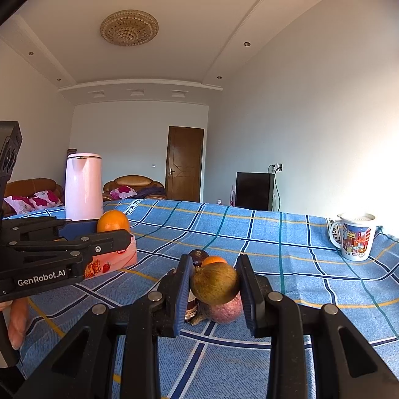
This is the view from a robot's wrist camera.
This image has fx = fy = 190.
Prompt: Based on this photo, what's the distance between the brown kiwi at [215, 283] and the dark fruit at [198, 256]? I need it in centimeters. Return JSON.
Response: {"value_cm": 21}

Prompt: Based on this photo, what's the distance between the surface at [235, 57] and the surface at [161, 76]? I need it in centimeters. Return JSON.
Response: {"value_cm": 160}

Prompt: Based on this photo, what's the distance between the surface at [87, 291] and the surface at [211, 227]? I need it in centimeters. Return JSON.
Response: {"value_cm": 35}

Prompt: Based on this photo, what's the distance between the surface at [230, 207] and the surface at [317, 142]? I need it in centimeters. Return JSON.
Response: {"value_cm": 119}

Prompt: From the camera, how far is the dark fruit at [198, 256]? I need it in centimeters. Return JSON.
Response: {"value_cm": 30}

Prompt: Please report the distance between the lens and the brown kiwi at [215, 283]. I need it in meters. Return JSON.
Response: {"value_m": 0.09}

